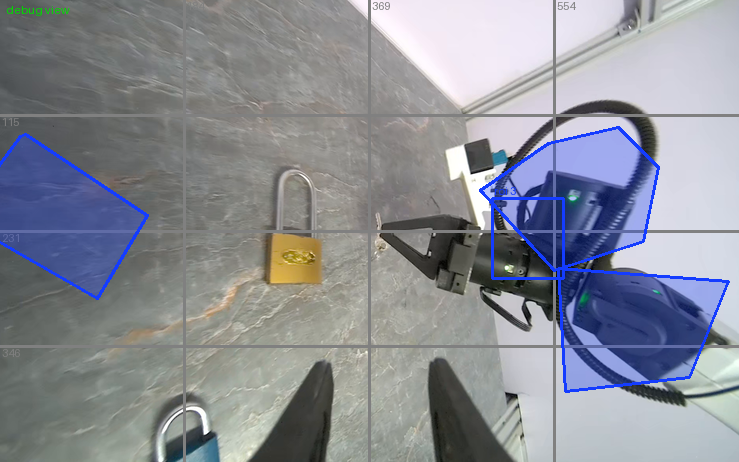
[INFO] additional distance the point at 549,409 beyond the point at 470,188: 0.334 m
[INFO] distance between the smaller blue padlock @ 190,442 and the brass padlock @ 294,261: 0.143 m
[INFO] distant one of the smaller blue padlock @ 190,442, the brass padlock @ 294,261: the brass padlock
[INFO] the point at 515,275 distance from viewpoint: 0.258 m
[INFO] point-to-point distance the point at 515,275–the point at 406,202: 0.226 m
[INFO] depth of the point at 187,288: 0.211 m
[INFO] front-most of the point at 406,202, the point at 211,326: the point at 211,326
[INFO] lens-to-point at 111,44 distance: 0.203 m
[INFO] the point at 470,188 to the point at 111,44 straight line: 0.321 m
